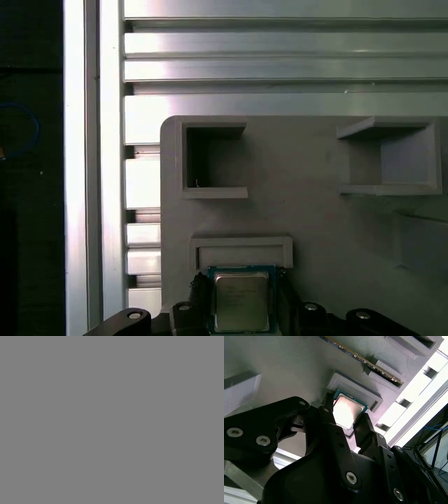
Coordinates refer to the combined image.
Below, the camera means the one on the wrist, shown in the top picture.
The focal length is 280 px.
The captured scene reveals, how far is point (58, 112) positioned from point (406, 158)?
1.137 metres

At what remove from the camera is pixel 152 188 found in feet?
0.562

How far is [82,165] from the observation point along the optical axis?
0.170 metres

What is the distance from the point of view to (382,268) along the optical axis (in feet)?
0.553

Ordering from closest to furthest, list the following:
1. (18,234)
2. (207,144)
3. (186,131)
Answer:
(186,131), (207,144), (18,234)

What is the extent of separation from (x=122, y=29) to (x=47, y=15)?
1151 millimetres

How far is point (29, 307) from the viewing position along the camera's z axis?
3.196 feet

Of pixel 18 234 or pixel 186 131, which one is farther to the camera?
pixel 18 234

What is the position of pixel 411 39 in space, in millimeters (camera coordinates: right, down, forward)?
(124, -87, 181)

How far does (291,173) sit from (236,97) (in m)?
0.059

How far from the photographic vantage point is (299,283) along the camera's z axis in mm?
166

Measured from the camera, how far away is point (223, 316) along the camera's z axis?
0.143m

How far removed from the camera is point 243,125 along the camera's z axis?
0.131m

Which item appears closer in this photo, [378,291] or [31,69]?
[378,291]

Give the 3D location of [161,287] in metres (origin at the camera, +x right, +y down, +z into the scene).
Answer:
(-0.037, 0.069, 0.163)

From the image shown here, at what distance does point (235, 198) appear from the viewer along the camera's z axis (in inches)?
6.57

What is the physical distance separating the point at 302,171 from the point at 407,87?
0.303ft
